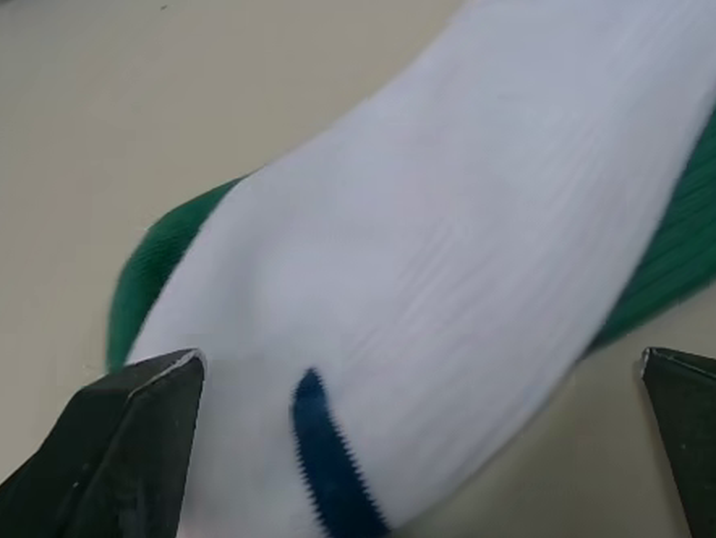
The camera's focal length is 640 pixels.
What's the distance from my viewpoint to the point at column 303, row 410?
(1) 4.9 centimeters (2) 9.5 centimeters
2
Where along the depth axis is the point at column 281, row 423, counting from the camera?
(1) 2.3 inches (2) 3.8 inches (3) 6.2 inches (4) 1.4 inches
2
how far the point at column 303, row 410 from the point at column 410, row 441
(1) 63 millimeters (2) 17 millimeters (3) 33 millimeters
2
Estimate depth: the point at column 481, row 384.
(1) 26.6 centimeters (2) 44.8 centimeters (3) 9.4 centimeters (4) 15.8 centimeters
3
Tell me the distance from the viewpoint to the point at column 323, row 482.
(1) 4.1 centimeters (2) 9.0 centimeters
2
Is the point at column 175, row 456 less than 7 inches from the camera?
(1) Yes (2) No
1
